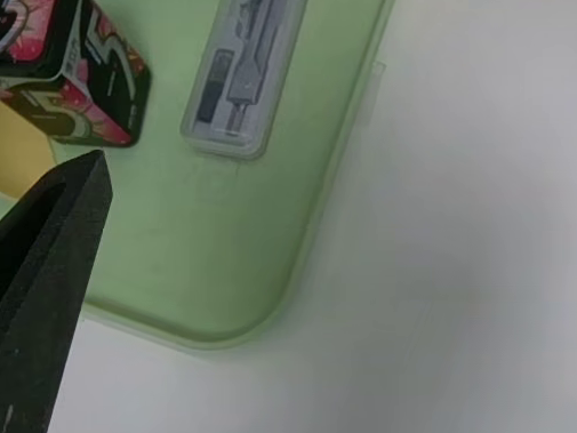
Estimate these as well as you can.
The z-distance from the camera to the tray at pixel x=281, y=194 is 0.31 m.
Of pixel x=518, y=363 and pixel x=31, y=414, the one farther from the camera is pixel x=518, y=363.
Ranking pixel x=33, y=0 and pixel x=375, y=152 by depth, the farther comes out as pixel x=375, y=152.
